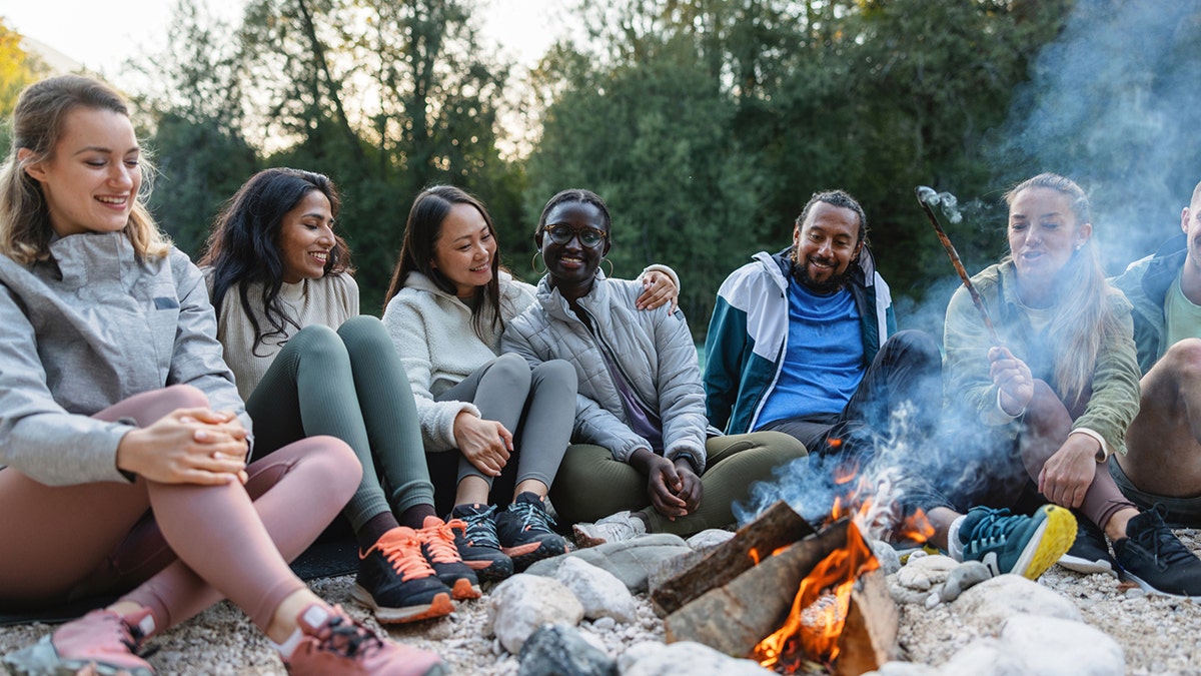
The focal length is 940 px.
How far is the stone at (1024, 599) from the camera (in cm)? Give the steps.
Edge pixels: (952, 611), (1063, 595)
Physical size ~ 24.8 cm
Size in pixels = sqrt((1063 - 952)**2 + (611 - 595)**2) = 112 px
Distance from the camera = focal length * physical size / size in pixels = 940 * 24.8 / 112 = 208.1 cm
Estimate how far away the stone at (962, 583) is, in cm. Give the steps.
Edge pixels: (939, 594), (986, 565)
Physical size ~ 13.5 cm
Size in pixels = sqrt((986 - 939)**2 + (594 - 565)**2) = 55 px
Distance from the camera = focal length * physical size / size in pixels = 940 * 13.5 / 55 = 230.7 cm
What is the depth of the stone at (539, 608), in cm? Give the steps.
Edge pixels: (491, 632), (572, 592)
Physical size ~ 19.9 cm
Size in pixels = sqrt((572 - 491)**2 + (632 - 592)**2) = 90 px
Distance from the camera = focal length * physical size / size in pixels = 940 * 19.9 / 90 = 207.8 cm
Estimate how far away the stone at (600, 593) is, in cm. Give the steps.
Edge pixels: (571, 556), (622, 623)
Physical size ~ 19.9 cm
Size in pixels = sqrt((622 - 571)**2 + (623 - 556)**2) = 84 px
Distance from the camera = focal length * physical size / size in pixels = 940 * 19.9 / 84 = 222.7 cm
